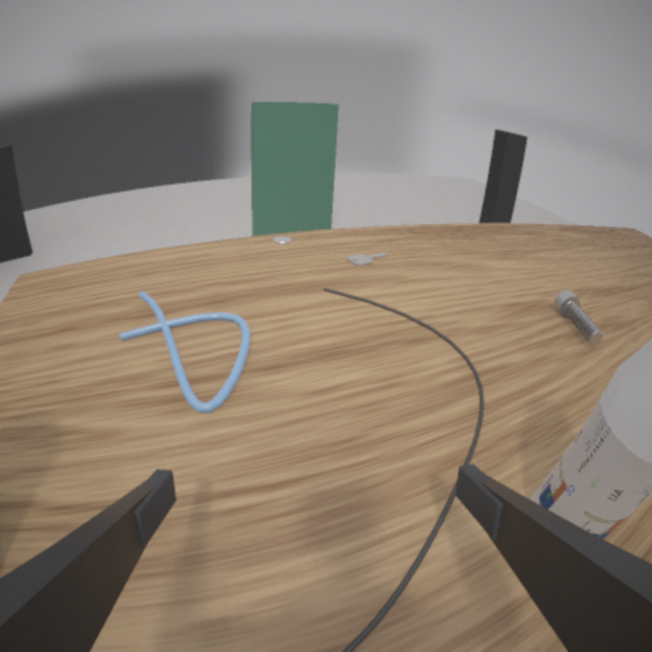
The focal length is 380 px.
Query: Looking at the image, does the bottle at (643, 420) sit to the right of the end effector? (Y/N)
Result: Y
Query: How much should the hand move in the plane perpendicular to the gripper's axis to point right at the coin at (281, 241) in centimetres? Say it as you would aloud.
Result: three centimetres left / fifteen centimetres up
Query: Work out how far the gripper fingertips are from the key at (363, 260). I need it in centimetres. Say it as you would aloud.
Result: twenty-nine centimetres
Query: Does the surface at (530, 419) appear on the right-hand side relative to the gripper? (Y/N)
Result: Y
Query: With depth held fixed, what translation aligns the gripper with the bolt at (579, 318) in centimetres? Say it as you would aloud.
Result: twenty-four centimetres right / six centimetres up
Query: How far apart sideways are the gripper tips and the surface at (511, 457), and in what direction in centimetres? Say it as you would aloud.
Result: eleven centimetres right
